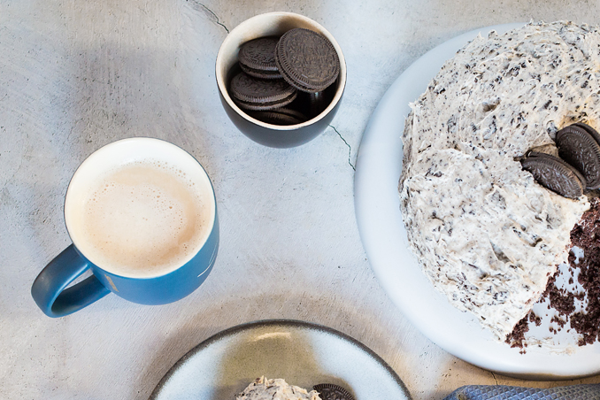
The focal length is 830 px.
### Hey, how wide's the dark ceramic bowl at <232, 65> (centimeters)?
8.6

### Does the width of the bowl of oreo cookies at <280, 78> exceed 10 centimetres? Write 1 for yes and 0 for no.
0

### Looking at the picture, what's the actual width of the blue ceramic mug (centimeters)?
10.5

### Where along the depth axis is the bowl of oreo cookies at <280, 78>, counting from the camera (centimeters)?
54.9

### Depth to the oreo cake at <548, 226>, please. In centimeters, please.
50.0

